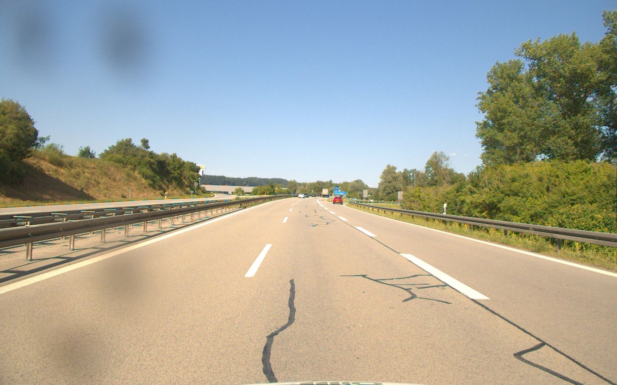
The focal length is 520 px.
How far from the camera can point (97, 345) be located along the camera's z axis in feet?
17.0

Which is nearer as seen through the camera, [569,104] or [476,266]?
[476,266]

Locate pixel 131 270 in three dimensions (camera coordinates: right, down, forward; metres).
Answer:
(-3.48, 1.49, 9.95)

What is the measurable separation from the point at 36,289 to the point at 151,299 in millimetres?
2130

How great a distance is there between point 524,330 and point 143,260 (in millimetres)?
8298

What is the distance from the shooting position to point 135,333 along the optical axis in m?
5.59

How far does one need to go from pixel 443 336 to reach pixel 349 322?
113cm

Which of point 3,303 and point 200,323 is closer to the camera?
point 200,323

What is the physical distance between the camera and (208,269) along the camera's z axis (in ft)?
33.6

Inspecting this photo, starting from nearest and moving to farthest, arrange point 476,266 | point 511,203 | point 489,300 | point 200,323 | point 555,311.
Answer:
point 200,323 → point 555,311 → point 489,300 → point 476,266 → point 511,203

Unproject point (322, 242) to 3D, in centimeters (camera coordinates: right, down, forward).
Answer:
(30, 162, 1654)

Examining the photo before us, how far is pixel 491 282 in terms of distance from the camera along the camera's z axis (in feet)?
30.6

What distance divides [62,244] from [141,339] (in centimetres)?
993

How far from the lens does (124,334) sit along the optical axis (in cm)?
551

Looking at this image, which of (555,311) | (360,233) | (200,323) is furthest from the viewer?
(360,233)

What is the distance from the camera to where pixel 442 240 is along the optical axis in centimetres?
1853

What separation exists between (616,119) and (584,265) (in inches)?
3007

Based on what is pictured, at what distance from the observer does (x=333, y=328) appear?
597 cm

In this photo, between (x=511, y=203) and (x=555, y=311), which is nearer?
(x=555, y=311)

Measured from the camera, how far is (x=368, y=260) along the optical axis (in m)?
12.3

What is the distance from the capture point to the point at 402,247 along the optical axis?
15.4 m

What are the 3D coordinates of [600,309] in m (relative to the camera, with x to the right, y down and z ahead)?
(4.03, 1.61, 7.29)

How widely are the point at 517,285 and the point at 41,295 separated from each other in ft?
25.3
